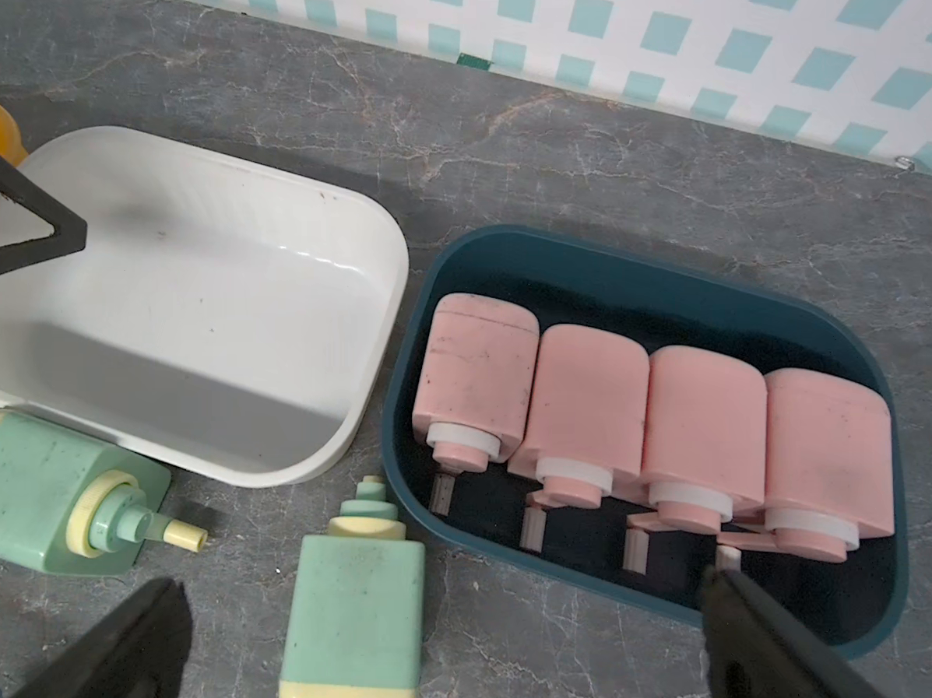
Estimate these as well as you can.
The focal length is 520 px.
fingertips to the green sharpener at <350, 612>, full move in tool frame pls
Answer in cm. 3.7 centimetres to the left; 10.4 centimetres down; 7.7 centimetres forward
